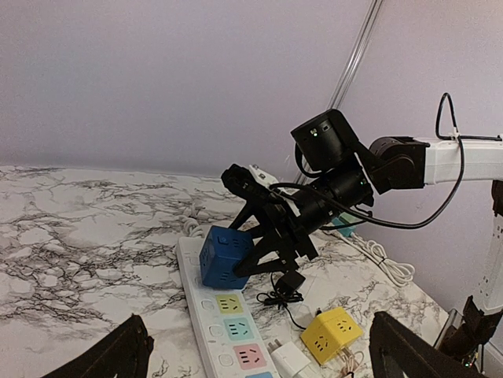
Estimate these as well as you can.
Question: Scanning upward from the bottom edge of the image, which of the white power strip or the blue cube near column 225, row 247 do you hit last?
Answer: The blue cube

Question: After mirroring the image left-to-right, which would appear higher, the blue cube near column 225, row 247 or the white power strip?
Answer: The blue cube

